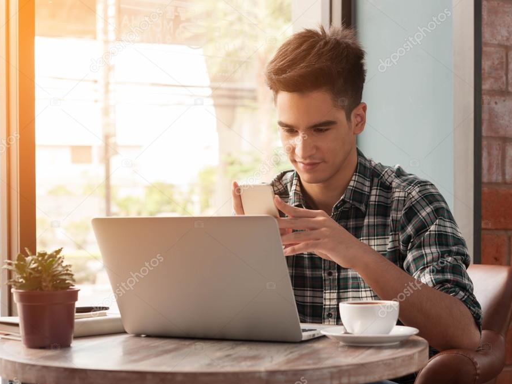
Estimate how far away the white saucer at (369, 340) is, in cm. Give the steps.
Edges: (322, 334), (418, 332)
Real size ≈ 14.9 cm
Size in pixels = √((418 − 322)² + (334 − 332)²) = 96 px
Focal length ≈ 1490 px
Depth = focal length × real size / size in pixels = 1490 × 14.9 / 96 = 231.3 cm
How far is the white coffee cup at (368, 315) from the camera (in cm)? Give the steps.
Edges: (340, 317), (398, 315)
Real size ≈ 9.1 cm
Size in pixels = √((398 − 340)² + (317 − 315)²) = 58 px
Depth = focal length × real size / size in pixels = 1490 × 9.1 / 58 = 233.8 cm
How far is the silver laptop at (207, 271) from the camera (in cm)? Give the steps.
Edges: (92, 219), (320, 335)
Real size ≈ 40.2 cm
Size in pixels = √((320 − 92)² + (335 − 219)²) = 256 px
Depth = focal length × real size / size in pixels = 1490 × 40.2 / 256 = 234.0 cm
